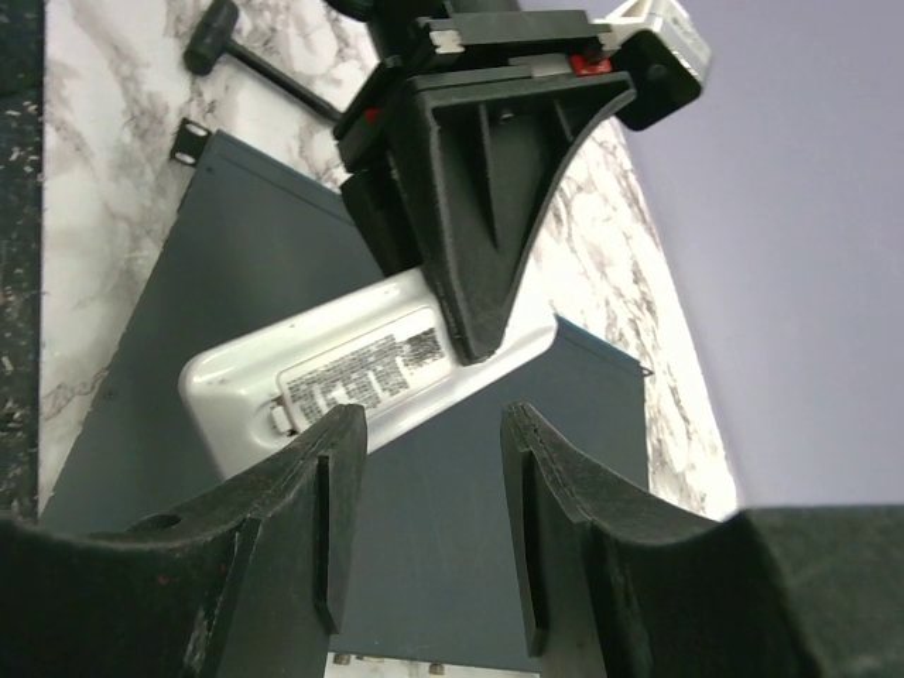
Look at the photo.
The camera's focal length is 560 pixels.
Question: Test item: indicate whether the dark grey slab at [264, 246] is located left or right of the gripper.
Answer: Left

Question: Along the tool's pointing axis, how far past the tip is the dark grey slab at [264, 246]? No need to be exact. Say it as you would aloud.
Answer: Nineteen centimetres

